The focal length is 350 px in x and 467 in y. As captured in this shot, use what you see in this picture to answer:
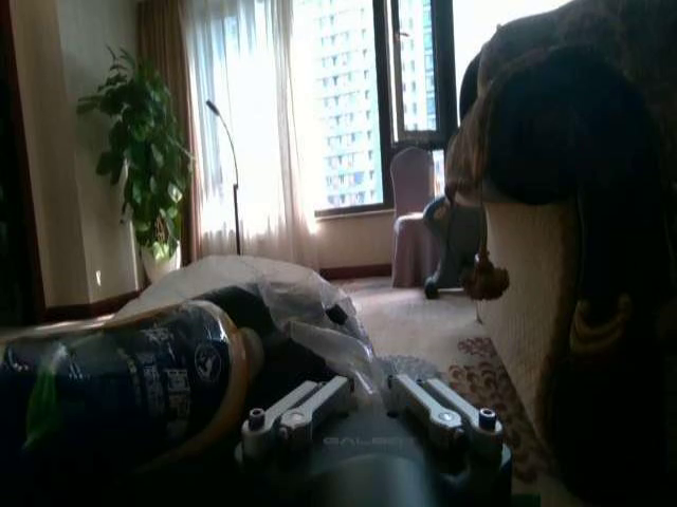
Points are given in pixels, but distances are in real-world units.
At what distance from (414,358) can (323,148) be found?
2.460m

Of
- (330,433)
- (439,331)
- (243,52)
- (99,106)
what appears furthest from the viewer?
(243,52)

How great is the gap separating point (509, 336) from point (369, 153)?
8.713ft

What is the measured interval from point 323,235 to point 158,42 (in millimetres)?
2262

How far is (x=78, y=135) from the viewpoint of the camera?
2.847 m

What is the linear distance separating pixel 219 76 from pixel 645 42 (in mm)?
3413

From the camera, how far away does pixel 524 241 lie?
0.855 meters

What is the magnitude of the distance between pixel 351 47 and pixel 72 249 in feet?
9.323

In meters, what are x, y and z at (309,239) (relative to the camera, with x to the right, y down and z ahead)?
(-0.312, -0.156, 3.387)

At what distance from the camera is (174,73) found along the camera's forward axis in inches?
138.89

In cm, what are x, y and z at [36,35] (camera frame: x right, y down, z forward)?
(-244.8, -135.8, 276.4)

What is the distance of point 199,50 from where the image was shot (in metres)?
3.559

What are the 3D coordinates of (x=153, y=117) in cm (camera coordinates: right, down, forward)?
(-159.0, -91.0, 291.0)

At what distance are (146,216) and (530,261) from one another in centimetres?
291.9

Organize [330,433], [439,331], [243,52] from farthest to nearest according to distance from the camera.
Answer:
1. [243,52]
2. [439,331]
3. [330,433]

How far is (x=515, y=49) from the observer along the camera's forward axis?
116.1 cm

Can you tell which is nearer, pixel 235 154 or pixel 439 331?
pixel 439 331

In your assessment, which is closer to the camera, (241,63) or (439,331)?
(439,331)

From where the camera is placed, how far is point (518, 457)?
79.2 cm

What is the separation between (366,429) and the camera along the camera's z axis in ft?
0.497

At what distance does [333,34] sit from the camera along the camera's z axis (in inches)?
134.11

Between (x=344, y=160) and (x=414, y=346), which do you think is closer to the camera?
(x=414, y=346)

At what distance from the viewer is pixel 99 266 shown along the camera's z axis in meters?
2.976
